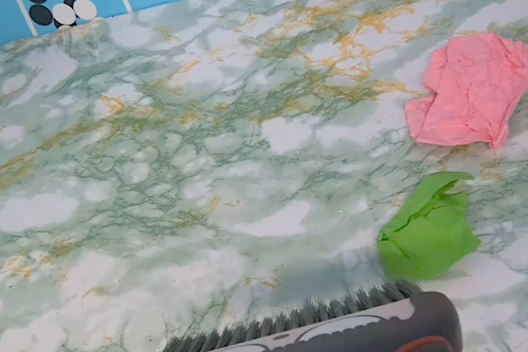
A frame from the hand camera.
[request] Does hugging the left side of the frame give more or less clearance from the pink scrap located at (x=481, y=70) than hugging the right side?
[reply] more
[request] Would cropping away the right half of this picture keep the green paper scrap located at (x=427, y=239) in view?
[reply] no
